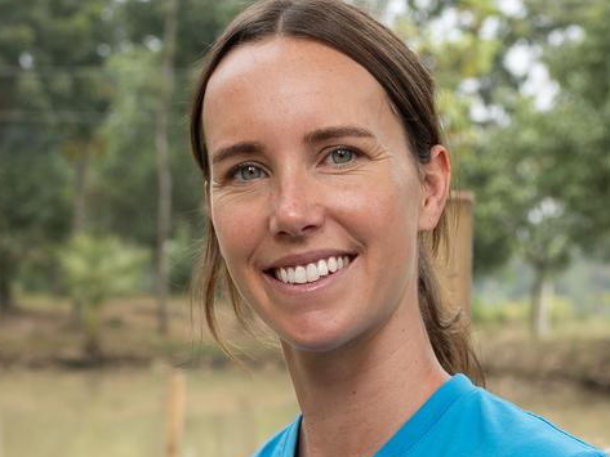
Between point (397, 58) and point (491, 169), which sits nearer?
point (397, 58)

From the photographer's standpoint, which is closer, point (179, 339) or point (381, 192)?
point (381, 192)

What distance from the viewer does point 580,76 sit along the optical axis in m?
13.6

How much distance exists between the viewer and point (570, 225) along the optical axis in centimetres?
1530

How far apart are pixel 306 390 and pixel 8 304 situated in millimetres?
20179

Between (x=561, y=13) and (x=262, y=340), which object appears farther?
(x=561, y=13)

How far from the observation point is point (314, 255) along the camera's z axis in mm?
978

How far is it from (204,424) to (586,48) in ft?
21.6

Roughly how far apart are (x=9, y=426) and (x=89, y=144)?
7.34 metres

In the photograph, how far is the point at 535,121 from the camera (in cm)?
1397

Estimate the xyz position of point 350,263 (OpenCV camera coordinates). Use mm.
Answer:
(40, 31, 987)

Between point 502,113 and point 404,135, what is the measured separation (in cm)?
1932

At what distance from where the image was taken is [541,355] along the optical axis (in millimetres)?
15161

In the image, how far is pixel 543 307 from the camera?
20693 mm

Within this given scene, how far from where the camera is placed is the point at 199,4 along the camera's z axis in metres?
19.2

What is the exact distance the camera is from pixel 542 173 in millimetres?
13991

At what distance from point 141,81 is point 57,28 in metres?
1.61

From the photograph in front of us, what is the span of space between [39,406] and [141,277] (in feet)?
22.4

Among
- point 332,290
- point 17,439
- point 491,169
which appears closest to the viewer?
point 332,290

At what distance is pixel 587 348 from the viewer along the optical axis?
1497 centimetres

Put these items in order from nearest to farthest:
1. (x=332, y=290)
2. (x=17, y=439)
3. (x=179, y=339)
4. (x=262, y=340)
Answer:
(x=332, y=290) < (x=262, y=340) < (x=17, y=439) < (x=179, y=339)

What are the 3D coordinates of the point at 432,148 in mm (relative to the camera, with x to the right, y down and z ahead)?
(129, -81, 1116)

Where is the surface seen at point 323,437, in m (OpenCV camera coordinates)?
(0.02, 0.20, 1.07)
